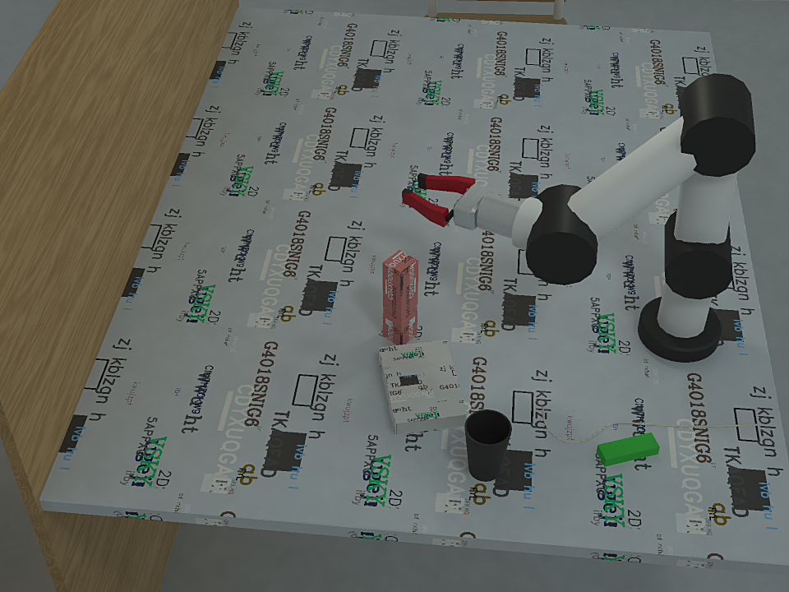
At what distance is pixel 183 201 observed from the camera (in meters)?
2.345

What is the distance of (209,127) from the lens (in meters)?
2.537

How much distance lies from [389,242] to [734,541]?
2.864 ft

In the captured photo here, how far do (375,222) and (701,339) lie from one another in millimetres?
680

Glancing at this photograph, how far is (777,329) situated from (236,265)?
5.478 feet

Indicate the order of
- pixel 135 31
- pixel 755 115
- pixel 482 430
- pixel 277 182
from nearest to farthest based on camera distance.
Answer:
pixel 482 430
pixel 135 31
pixel 277 182
pixel 755 115

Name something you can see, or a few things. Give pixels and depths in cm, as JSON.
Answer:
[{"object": "book", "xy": [422, 387], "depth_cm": 193.1}, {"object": "block", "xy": [628, 449], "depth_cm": 185.2}]

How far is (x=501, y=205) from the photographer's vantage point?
6.040 feet

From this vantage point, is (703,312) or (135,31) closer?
(703,312)

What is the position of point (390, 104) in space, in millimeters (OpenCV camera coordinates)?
(-8, -434, 2603)

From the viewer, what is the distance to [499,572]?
8.528 feet

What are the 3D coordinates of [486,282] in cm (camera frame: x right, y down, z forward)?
(17.3, -2.6, 216.8)

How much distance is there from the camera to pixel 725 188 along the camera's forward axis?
5.885 feet

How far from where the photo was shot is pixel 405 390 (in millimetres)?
1927

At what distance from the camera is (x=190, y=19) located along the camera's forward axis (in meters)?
2.479

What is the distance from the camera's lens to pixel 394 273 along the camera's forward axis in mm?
1935

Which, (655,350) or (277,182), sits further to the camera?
(277,182)

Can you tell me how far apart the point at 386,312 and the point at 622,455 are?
0.473 m
